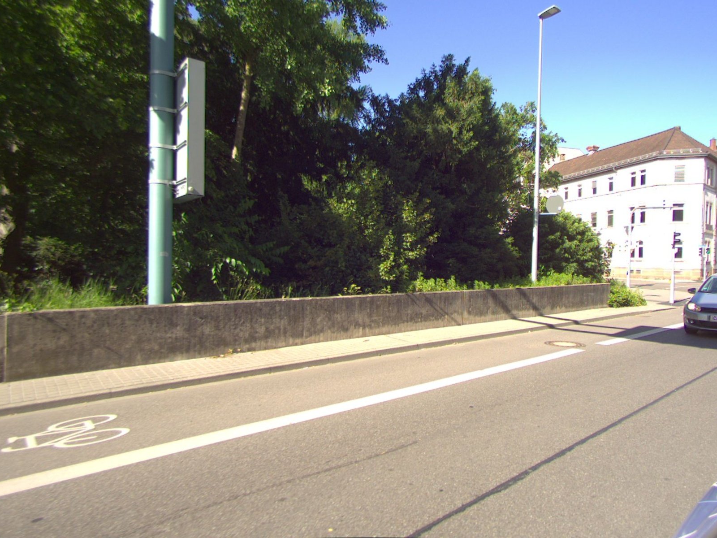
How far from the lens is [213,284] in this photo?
866cm

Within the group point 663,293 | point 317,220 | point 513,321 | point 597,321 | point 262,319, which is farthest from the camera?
point 663,293

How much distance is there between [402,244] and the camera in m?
10.7

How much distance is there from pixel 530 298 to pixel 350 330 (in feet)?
20.8

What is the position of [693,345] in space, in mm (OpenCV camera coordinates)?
(6520, 1428, 8480)

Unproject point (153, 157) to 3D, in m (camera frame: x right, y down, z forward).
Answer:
(-3.06, -1.60, 6.71)

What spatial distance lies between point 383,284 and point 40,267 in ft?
36.5

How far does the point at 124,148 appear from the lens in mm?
9334

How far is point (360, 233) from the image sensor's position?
33.0ft

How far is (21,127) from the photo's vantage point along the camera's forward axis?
719cm

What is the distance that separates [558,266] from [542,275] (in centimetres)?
158

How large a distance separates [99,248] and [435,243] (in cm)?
828

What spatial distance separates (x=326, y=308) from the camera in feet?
26.6

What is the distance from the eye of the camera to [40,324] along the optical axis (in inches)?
218

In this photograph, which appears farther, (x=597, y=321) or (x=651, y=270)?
(x=651, y=270)

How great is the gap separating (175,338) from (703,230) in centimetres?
5159

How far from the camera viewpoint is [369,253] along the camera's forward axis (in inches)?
392

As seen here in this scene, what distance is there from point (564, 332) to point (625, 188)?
46.8m

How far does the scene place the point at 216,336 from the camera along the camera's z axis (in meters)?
6.88

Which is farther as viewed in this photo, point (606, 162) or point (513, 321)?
point (606, 162)

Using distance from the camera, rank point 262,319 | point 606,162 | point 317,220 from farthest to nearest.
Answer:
point 606,162 → point 317,220 → point 262,319

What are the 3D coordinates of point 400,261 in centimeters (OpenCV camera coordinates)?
(100, -17, 1051)

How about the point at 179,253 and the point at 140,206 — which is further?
the point at 140,206
